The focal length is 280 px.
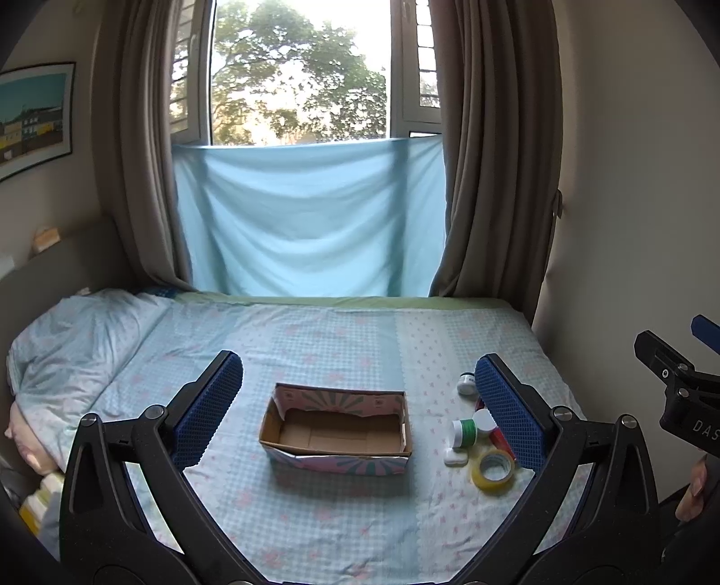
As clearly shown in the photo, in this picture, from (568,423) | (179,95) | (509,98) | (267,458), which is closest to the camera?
(568,423)

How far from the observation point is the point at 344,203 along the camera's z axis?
1.173 metres

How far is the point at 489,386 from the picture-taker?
0.104m

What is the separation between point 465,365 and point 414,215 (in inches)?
27.05

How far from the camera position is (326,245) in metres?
1.250

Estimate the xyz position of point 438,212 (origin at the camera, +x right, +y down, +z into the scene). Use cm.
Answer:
(34.5, -28.2, 118.7)

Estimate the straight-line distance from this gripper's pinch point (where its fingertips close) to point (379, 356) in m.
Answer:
0.749

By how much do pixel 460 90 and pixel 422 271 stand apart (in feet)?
2.745

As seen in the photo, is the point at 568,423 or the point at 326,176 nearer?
the point at 568,423

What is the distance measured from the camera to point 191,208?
1191mm

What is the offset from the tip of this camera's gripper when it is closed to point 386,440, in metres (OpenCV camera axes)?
(0.061, 0.363, 0.451)

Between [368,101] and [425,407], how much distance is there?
3.817 ft

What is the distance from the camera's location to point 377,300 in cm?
110.8

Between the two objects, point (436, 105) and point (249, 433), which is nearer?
point (249, 433)

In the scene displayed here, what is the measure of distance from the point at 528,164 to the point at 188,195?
153.9cm

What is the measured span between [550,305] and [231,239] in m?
1.507

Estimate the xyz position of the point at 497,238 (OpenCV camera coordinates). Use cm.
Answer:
(55.0, -14.9, 101.3)

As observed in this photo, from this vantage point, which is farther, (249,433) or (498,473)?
(249,433)

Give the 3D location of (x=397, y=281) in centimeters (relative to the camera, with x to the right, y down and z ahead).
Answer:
(18.0, 3.0, 136.0)

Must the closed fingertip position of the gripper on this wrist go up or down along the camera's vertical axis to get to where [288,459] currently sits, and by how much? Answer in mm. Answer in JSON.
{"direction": "down", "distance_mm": 356}

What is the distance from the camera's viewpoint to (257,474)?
18.95 inches

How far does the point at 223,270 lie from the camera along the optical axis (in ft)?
4.447

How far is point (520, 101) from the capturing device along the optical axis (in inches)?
29.77

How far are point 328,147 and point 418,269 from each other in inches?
27.58

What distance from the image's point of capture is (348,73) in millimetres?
961

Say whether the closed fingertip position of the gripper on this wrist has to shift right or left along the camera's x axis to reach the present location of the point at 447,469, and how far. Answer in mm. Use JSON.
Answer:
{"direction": "right", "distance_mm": 200}

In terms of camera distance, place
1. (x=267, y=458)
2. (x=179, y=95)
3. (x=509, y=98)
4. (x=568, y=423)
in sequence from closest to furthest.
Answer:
(x=568, y=423) < (x=267, y=458) < (x=509, y=98) < (x=179, y=95)
